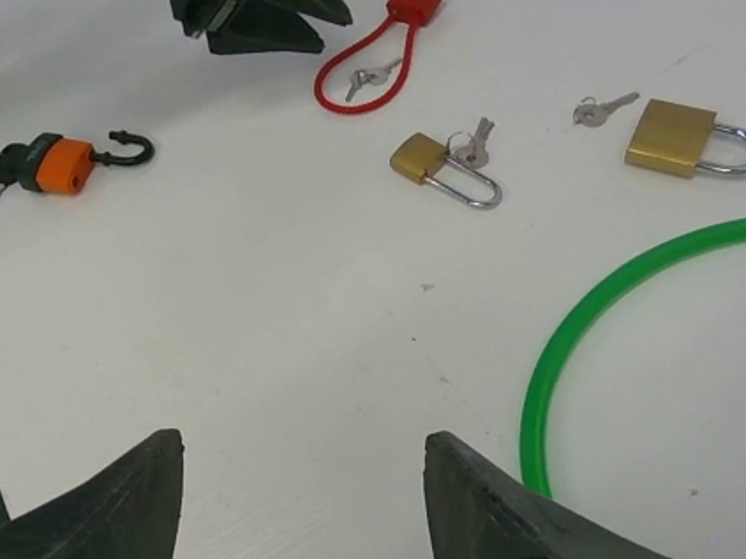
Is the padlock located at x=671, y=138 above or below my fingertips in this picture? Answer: In the picture, the padlock located at x=671, y=138 is above the fingertips.
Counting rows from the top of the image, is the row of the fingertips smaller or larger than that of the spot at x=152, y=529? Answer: The row number is smaller for the fingertips.
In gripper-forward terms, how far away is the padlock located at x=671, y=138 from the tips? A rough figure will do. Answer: For the fingertips to be even with the padlock located at x=671, y=138, the arm must advance 11 inches.
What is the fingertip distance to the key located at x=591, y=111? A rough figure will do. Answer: Right now, the key located at x=591, y=111 is 15 inches from the gripper tips.
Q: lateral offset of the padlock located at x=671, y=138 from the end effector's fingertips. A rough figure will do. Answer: The TCP must translate sideways to align with the padlock located at x=671, y=138, by 8 inches right.
